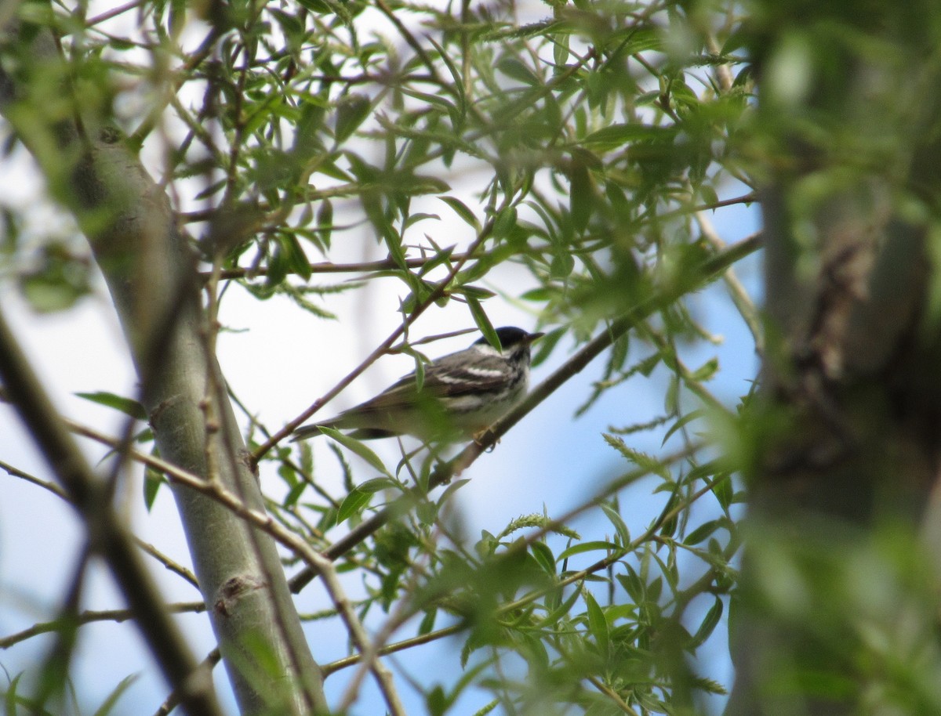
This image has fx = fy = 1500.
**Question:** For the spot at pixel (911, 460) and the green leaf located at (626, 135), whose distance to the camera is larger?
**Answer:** That's the green leaf located at (626, 135).

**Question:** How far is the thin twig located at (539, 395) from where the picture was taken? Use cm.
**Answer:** 78.8 cm.

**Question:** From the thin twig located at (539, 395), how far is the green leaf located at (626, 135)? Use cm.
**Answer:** approx 15.2 cm

